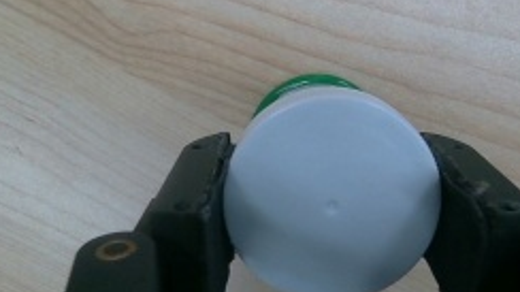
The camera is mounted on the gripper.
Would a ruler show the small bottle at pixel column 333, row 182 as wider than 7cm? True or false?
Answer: false
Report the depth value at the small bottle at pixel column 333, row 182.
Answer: 8.3cm
